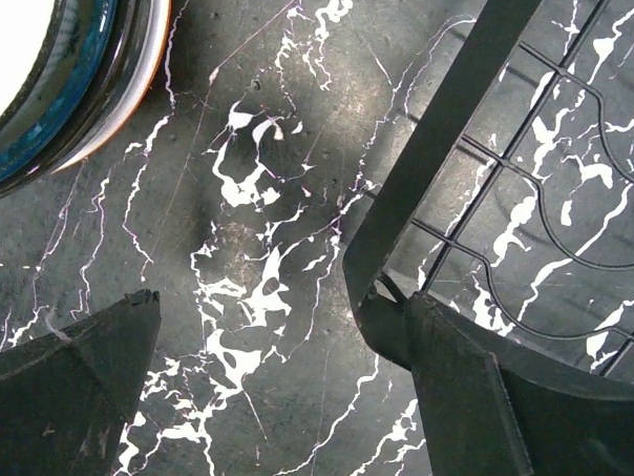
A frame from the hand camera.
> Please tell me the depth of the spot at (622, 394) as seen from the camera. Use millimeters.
64 millimeters
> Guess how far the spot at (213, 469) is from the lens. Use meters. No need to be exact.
0.23 meters
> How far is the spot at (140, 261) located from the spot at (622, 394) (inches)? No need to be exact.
7 inches
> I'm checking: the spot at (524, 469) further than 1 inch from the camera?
Yep
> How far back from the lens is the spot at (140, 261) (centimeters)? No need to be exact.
20 centimeters
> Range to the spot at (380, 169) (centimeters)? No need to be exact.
19 centimeters
